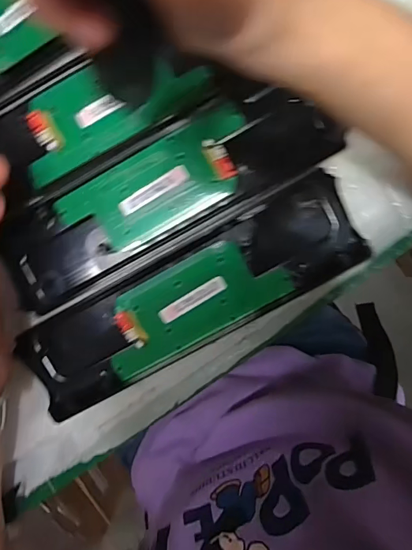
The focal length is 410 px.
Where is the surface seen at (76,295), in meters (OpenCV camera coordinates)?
(-0.095, 0.015, 0.300)

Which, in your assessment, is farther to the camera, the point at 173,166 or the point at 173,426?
the point at 173,426

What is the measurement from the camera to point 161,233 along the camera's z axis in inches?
11.22

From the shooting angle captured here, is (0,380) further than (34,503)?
No

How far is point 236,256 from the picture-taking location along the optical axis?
11.10 inches

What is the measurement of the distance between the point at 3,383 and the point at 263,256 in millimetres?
189

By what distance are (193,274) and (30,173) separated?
133mm

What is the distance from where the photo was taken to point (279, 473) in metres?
0.278

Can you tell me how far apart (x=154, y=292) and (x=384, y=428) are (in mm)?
171

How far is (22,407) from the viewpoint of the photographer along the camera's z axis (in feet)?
1.019

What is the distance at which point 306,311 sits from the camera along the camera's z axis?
30.1cm

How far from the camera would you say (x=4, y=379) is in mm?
257

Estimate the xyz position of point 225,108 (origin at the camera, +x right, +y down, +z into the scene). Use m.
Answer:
(0.013, -0.110, 0.272)

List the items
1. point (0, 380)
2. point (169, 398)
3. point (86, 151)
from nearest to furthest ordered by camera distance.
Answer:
point (0, 380), point (86, 151), point (169, 398)

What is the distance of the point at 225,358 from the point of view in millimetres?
306

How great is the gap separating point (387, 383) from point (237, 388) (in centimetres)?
16.0

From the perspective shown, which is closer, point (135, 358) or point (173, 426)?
point (135, 358)

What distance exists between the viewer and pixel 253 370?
412 millimetres

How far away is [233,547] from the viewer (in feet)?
0.823

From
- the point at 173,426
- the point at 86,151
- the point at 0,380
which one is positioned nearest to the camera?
the point at 0,380

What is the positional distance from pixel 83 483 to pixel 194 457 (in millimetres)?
706

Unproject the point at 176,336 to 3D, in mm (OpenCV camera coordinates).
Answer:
(-20, 43, 288)

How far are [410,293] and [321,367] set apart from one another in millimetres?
616
